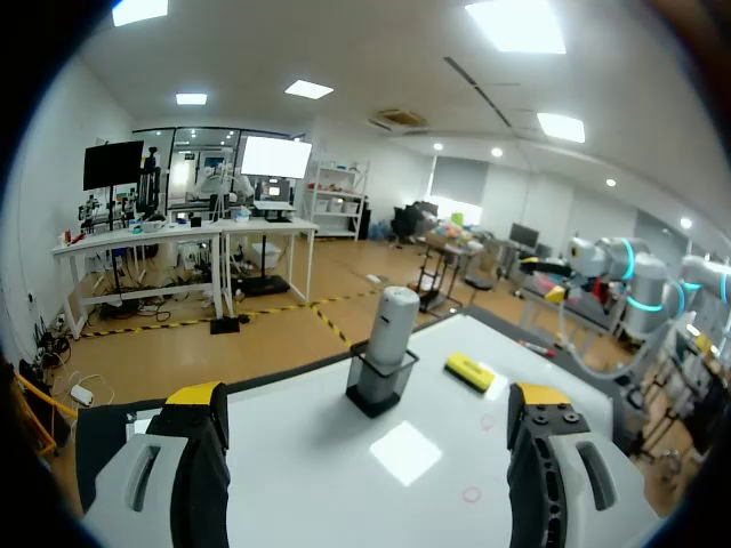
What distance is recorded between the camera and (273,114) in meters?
3.895

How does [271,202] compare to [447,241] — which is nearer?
[271,202]

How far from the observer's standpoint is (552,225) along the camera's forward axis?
3605 mm

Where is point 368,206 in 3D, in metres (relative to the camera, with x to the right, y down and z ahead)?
(-0.064, -1.739, 5.316)

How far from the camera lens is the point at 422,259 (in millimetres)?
4697

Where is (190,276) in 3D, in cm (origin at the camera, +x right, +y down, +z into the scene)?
(-202.6, -6.4, 216.1)

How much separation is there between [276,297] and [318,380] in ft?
6.618

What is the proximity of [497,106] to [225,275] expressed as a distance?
12.130 ft

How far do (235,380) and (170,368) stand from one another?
1.584 feet

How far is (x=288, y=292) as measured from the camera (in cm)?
236.7

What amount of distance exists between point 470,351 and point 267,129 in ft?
19.643

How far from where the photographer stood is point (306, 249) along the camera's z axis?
154.61 inches

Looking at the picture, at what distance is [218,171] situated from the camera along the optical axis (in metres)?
2.106

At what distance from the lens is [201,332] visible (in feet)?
4.825

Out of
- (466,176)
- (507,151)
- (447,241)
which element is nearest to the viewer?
(447,241)

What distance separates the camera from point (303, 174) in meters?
2.041

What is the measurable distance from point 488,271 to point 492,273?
0.263ft

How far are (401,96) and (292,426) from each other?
374.9 cm

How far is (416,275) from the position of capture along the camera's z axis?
364.3 cm

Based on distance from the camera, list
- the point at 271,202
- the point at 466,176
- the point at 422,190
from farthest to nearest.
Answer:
the point at 422,190
the point at 466,176
the point at 271,202

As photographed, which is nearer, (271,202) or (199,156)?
(271,202)

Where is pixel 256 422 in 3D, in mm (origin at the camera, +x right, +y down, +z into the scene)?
(-163, 199, 273)

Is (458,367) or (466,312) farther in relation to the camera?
(466,312)
